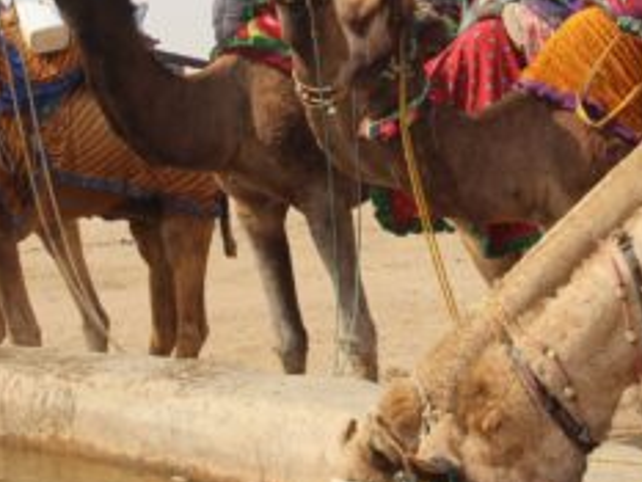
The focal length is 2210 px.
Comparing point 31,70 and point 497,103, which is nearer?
point 497,103

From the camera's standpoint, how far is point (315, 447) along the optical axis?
7.27 meters

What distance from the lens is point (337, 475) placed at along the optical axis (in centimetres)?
553

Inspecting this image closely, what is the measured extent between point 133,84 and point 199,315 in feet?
6.60

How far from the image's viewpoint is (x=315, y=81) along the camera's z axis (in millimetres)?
8859

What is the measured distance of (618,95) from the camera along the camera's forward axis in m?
8.34

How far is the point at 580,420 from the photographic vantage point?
16.7 ft

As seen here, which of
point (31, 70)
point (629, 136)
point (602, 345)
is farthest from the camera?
point (31, 70)

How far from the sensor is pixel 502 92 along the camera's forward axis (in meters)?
9.27

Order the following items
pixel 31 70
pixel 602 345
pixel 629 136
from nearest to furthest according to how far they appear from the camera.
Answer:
1. pixel 602 345
2. pixel 629 136
3. pixel 31 70

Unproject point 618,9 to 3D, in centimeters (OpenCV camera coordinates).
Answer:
(112, -87, 826)

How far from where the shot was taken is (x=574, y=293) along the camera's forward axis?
516 centimetres

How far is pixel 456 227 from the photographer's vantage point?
9522 millimetres

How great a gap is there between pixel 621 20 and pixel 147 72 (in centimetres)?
231

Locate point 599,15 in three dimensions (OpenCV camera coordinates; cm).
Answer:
(107, -87, 846)

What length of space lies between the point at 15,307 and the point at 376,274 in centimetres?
840

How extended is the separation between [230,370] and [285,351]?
1938 mm

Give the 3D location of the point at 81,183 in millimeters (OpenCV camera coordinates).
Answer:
(-1179, -285, 11030)

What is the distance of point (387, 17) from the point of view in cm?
837

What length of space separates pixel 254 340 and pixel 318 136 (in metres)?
5.74

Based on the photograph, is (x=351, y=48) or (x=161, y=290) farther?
(x=161, y=290)

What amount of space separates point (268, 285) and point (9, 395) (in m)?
1.65

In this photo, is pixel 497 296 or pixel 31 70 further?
pixel 31 70
